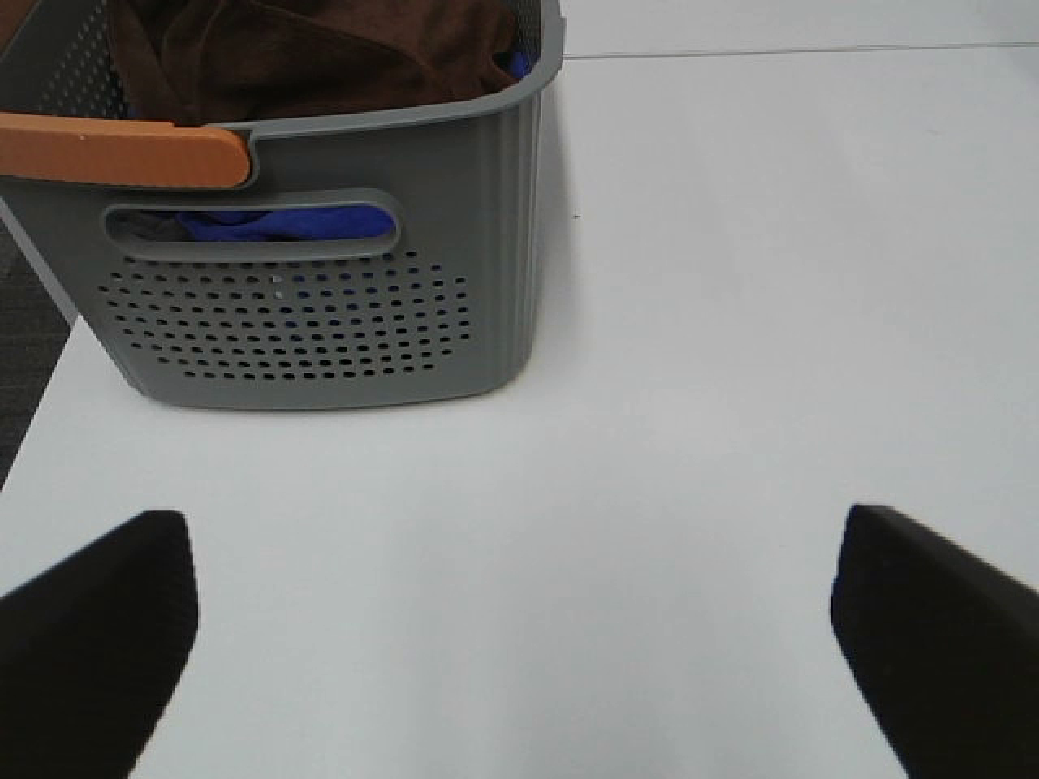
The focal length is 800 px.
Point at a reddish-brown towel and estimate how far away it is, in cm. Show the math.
Location: (307, 51)
Endpoints: (114, 62), (497, 62)
Size in the image = 497 - 114 = 383 px
Actual size ≈ 23.1 cm
Distance = focal length * actual size / size in the image = 800 * 23.1 / 383 = 48.3 cm
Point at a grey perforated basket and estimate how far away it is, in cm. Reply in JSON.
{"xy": [307, 307], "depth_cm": 38.1}
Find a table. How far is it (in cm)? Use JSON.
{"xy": [731, 325], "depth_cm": 48.7}
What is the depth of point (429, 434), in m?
0.438
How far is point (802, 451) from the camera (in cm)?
42.6
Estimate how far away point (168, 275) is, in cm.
35.9
